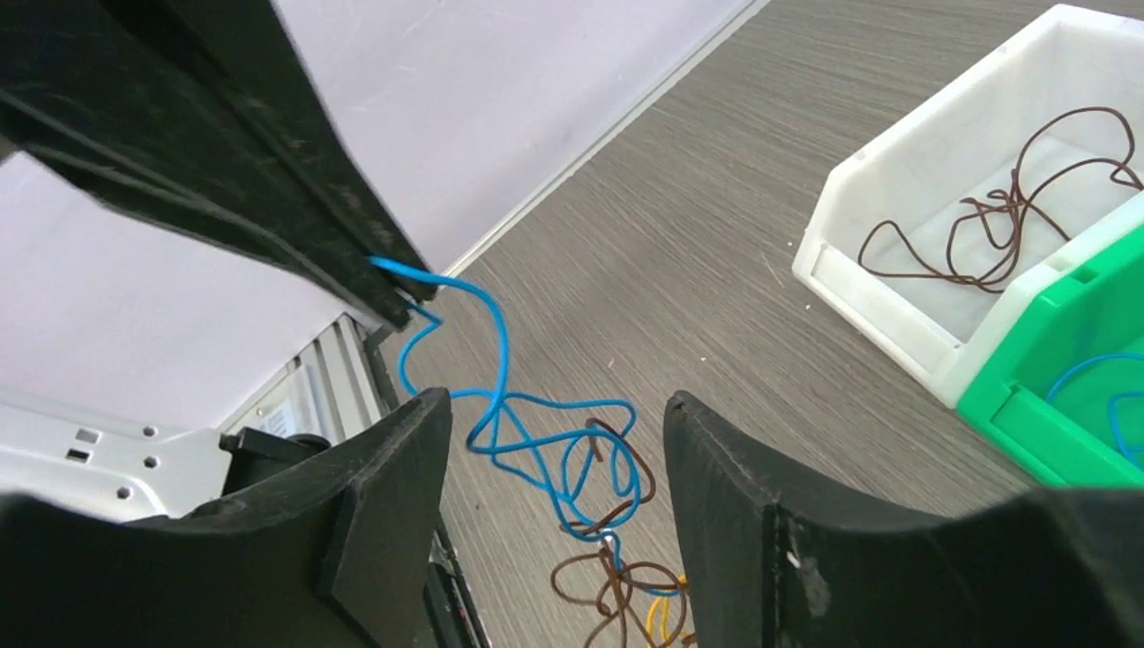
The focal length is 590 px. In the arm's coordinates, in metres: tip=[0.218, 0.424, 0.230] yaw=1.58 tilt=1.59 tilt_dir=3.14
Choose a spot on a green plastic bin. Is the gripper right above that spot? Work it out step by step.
Green plastic bin: at (1078, 324)
Spot straight below the gripper: (762, 611)
Offset right in the image ≈ 0.164 m
Offset up in the image ≈ 0.071 m
Image right, in the arm's axes = (cos(yaw), sin(yaw)) = (cos(1.58), sin(1.58)) = (-0.009, 1.000)
Image up, in the arm's axes = (-sin(yaw), cos(yaw)) = (-1.000, -0.009)
Move = offset right × image right + offset up × image up = 0.164 × (-0.009, 1.000) + 0.071 × (-1.000, -0.009) = (-0.072, 0.163) m
Target = tip + move = (0.218, 0.424) + (-0.072, 0.163) = (0.146, 0.587) m
Length of the move = √((-0.072)² + 0.163²) = 0.178 m
Lined up (within 0.02 m)? 0.178 ≥ 0.02, so no
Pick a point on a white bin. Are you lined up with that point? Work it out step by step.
White bin: at (1062, 68)
Spot straight below the gripper: (762, 611)
Offset right in the image ≈ 0.226 m
Offset up in the image ≈ 0.215 m
Image right, in the arm's axes = (cos(yaw), sin(yaw)) = (cos(1.58), sin(1.58)) = (-0.009, 1.000)
Image up, in the arm's axes = (-sin(yaw), cos(yaw)) = (-1.000, -0.009)
Move = offset right × image right + offset up × image up = 0.226 × (-0.009, 1.000) + 0.215 × (-1.000, -0.009) = (-0.217, 0.224) m
Target = tip + move = (0.218, 0.424) + (-0.217, 0.224) = (0.001, 0.648) m
Length of the move = √((-0.217)² + 0.224²) = 0.312 m
Lined up (within 0.02 m)? 0.312 ≥ 0.02, so no
